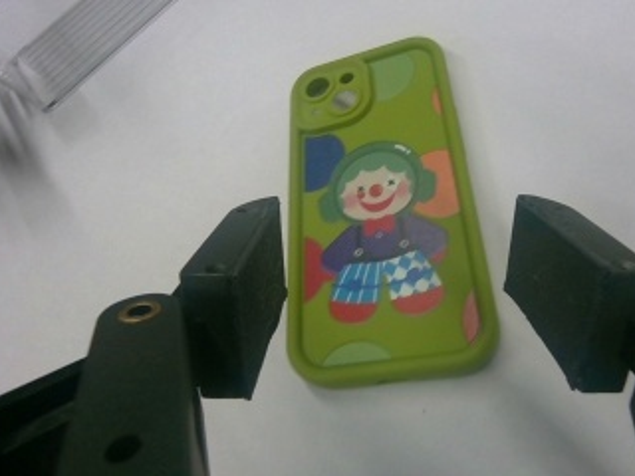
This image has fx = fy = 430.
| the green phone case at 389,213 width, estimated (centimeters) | 7.3 |
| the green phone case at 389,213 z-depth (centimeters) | 17.0 |
